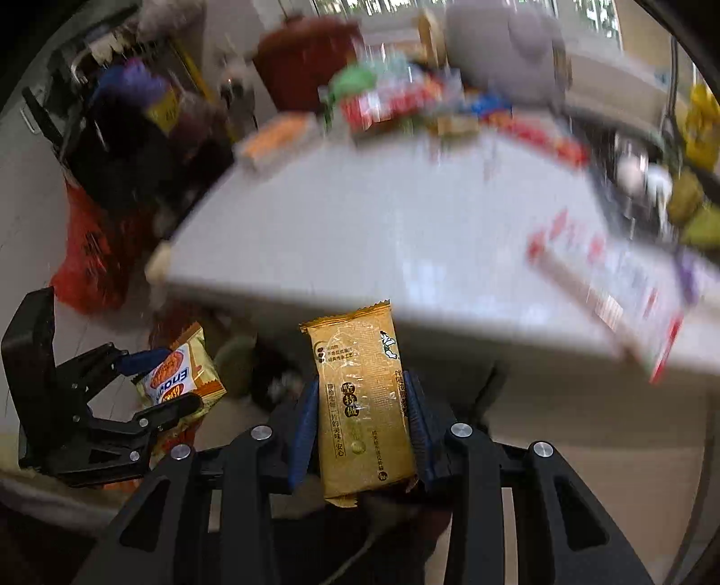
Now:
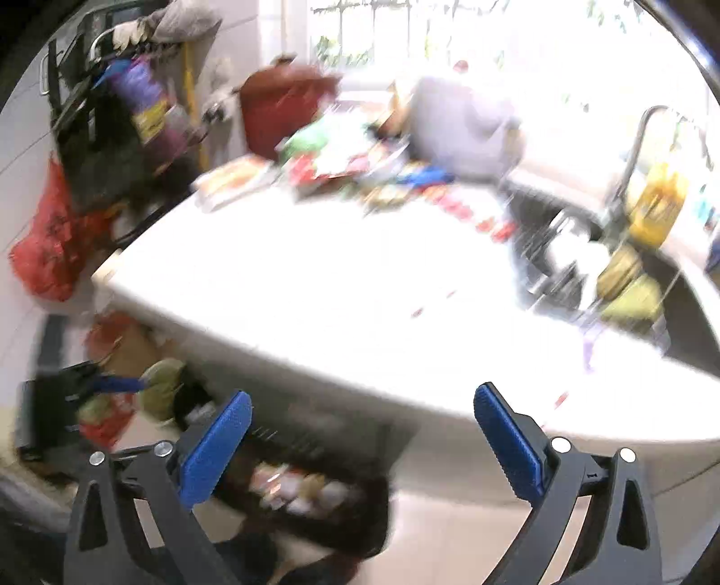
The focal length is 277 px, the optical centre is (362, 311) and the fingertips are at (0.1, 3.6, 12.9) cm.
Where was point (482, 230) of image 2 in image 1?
[563, 154]
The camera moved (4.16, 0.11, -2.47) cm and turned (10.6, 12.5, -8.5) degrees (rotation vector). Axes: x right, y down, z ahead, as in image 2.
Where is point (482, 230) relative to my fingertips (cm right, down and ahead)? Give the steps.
Same point in image 1: (563, 154)
Lens distortion: too large to triangulate
Depth by eye ≈ 30.9 cm
Right of the camera ≈ 14.7 cm
Down from the camera ≈ -10.1 cm
From the fingertips = (right, down, depth) − fingertips = (14.7, -10.1, 30.9) − (0.1, 3.6, 12.9) = (14.6, -13.7, 18.0) cm
Between the fingers? no
